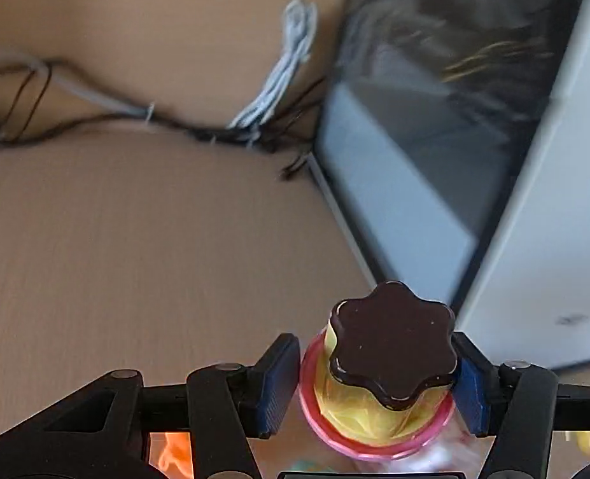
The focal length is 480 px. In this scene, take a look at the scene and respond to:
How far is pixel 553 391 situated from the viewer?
0.261 ft

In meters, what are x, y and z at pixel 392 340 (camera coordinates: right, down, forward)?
(0.024, 0.025, 0.116)

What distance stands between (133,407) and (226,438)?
0.021 metres

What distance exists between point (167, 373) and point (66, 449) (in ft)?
0.800

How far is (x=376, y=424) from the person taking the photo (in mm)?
114

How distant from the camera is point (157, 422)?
91 mm

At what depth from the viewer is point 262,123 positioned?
53.2 cm

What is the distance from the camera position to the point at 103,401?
0.087 m

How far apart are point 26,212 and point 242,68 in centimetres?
26.8

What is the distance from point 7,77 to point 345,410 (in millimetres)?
550

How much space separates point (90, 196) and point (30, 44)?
0.686ft

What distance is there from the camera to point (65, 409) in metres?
0.080

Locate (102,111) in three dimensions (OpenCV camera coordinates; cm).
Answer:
(-22.8, -14.5, 50.5)

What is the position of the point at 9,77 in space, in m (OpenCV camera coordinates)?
(-0.348, -0.185, 0.463)

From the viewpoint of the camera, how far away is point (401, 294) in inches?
4.95

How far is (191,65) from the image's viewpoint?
19.02 inches

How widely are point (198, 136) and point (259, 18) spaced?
0.154 metres

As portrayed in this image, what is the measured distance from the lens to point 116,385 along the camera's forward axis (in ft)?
0.297
